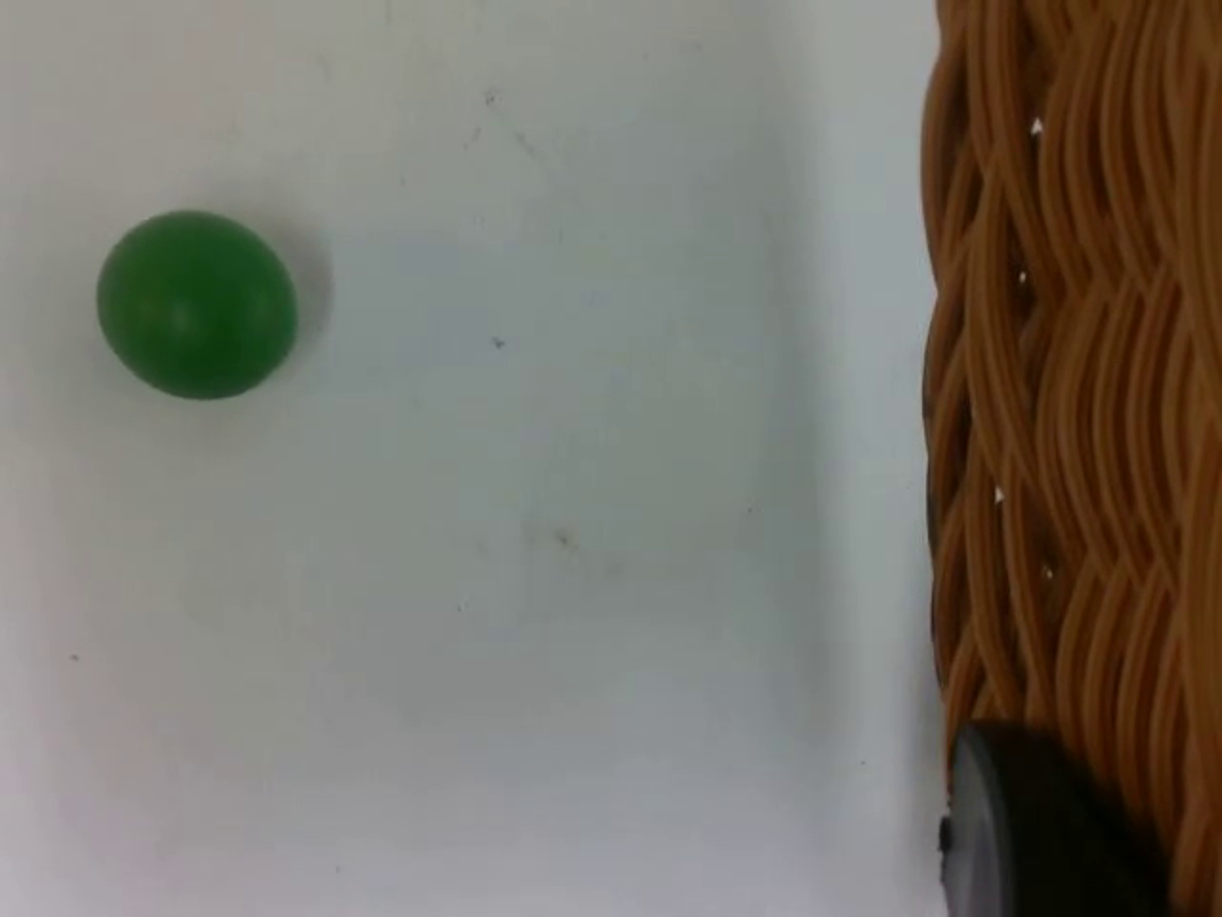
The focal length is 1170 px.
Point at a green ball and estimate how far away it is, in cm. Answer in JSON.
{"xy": [197, 304], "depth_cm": 26.3}
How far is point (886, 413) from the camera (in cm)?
38.6
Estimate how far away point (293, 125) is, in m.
0.314
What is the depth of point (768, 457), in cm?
36.6
